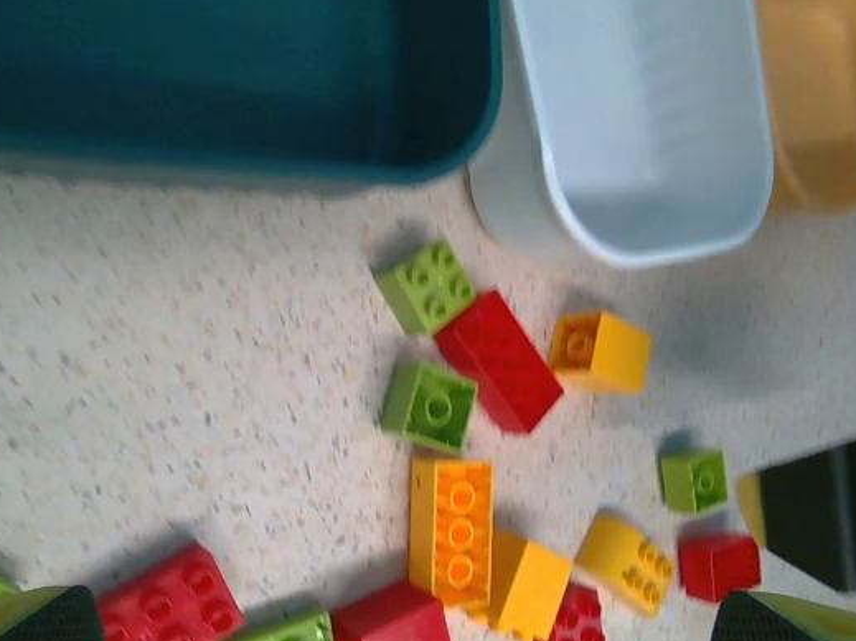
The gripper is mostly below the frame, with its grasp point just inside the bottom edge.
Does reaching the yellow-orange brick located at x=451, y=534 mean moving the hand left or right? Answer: Right.
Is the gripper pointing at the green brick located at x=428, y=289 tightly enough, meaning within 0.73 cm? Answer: No.
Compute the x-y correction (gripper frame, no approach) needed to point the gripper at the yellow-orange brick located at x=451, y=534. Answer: 2 cm right, 11 cm down.
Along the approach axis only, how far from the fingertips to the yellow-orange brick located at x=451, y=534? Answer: 15 cm.
